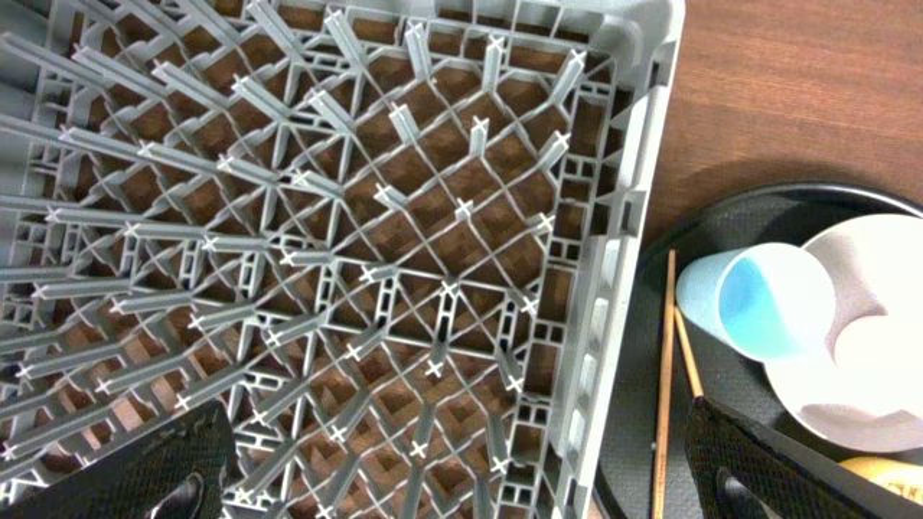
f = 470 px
### Because of the blue cup at [754, 293], which side of the frame is the safe lane, left or right?
left

### To tow the blue cup at [754, 293] closer to the centre of the photo, which side of it should the rope be tied to, right or left?
left

